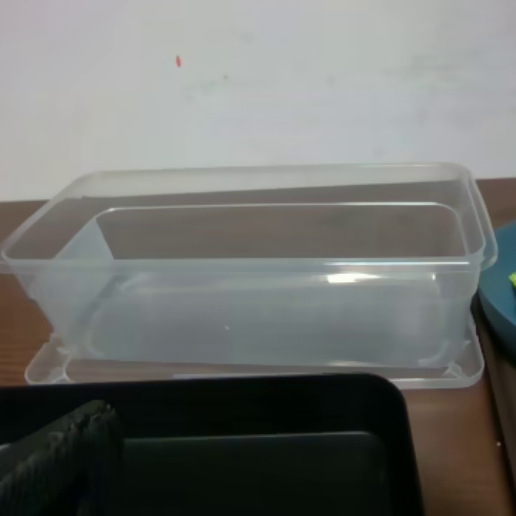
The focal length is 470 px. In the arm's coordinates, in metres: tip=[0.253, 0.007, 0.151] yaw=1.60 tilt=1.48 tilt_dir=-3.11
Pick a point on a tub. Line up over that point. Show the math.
Tub: pixel (251, 273)
Spot straight below the gripper: below the picture
Offset right in the picture ~ -0.046 m
Offset up in the picture ~ 0.165 m
Picture right, in the arm's axes = (cos(yaw), sin(yaw)) = (cos(1.60), sin(1.60)) = (-0.029, 1.000)
Picture up, in the arm's axes = (-sin(yaw), cos(yaw)) = (-1.000, -0.029)
Move = offset right * picture right + offset up * picture up = -0.046 * (-0.029, 1.000) + 0.165 * (-1.000, -0.029) = (-0.164, -0.051) m
Target = tip + move = (0.253, 0.007) + (-0.164, -0.051) = (0.089, -0.044) m
Distance to move = sqrt((-0.164)**2 + (-0.051)**2) = 0.172 m
Lined up before the move (within 0.02 m)? 0.172 >= 0.02, so no
